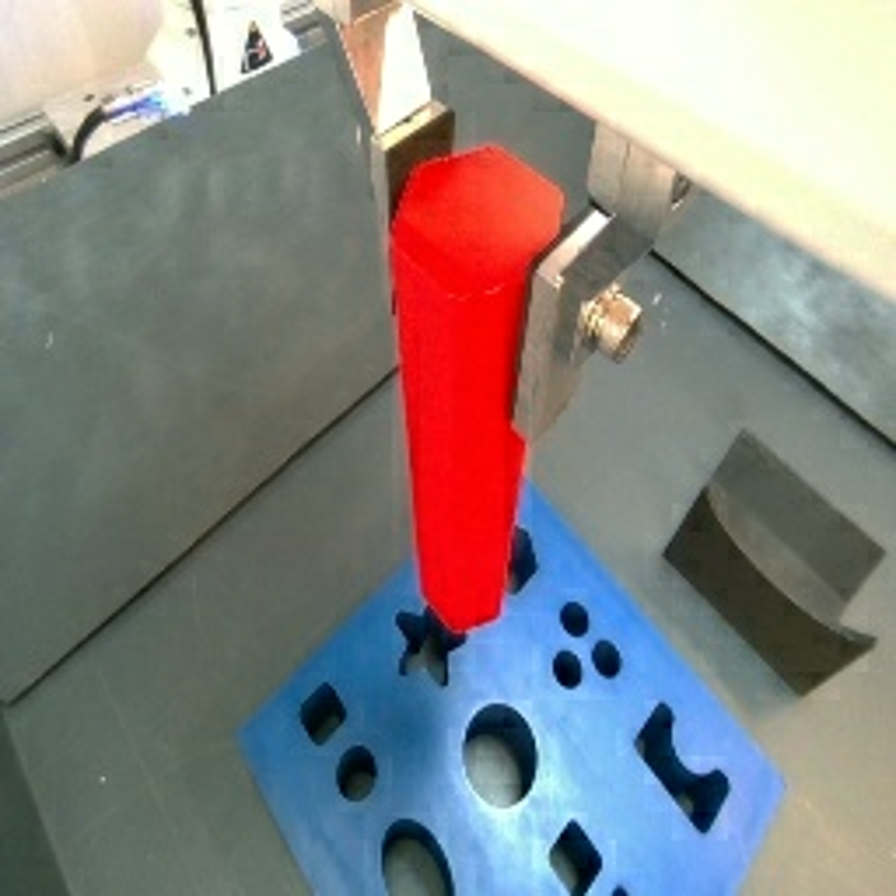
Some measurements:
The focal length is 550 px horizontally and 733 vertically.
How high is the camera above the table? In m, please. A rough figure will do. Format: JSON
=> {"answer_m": 0.38}
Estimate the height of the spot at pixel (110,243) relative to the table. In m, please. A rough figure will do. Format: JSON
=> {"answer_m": 0.14}
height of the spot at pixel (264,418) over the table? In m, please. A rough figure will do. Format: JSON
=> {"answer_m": 0.03}
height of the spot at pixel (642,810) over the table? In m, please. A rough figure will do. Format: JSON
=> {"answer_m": 0.05}
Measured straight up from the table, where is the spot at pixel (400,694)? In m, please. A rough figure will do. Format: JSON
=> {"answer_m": 0.05}
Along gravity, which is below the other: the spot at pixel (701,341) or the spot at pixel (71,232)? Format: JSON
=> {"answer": "spot at pixel (701,341)"}
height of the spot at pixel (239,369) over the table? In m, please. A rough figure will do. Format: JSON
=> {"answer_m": 0.06}
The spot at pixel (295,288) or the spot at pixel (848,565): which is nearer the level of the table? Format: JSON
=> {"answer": "spot at pixel (848,565)"}
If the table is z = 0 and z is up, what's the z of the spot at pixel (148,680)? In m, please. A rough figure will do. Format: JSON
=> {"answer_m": 0.00}
